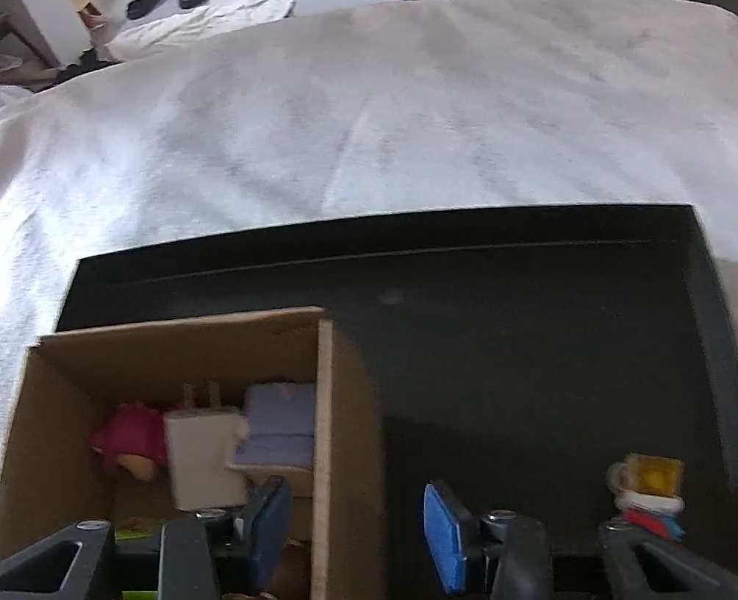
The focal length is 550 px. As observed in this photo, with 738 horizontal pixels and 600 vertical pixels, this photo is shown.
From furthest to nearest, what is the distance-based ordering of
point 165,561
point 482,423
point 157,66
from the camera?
1. point 157,66
2. point 482,423
3. point 165,561

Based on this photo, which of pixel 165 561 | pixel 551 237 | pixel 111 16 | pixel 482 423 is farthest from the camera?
pixel 111 16

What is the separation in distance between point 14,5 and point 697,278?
1757 mm

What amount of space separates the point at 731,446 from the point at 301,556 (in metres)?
0.216

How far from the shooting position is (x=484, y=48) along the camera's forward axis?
444mm

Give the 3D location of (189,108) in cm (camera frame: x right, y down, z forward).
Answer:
(-16.5, -18.2, 47.4)

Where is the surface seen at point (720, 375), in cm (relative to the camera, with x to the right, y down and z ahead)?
(18.4, 3.4, 24.2)

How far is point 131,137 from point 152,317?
23.5 centimetres

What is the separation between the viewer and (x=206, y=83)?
49.3 centimetres

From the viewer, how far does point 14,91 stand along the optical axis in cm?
96.1

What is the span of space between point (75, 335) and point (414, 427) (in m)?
0.165

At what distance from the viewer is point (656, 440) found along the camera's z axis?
239 millimetres

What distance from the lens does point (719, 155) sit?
13.16 inches

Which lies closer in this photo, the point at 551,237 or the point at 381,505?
the point at 381,505

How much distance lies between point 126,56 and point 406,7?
4.262 ft

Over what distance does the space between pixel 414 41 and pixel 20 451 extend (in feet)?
1.473

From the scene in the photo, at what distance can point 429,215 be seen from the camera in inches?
11.72

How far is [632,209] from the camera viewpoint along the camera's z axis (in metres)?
0.278

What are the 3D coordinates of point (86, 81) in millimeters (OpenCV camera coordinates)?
(-339, -277, 570)

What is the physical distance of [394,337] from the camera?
0.962 ft

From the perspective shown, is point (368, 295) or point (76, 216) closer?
point (368, 295)

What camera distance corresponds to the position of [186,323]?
0.678 ft

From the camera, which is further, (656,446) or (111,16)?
(111,16)
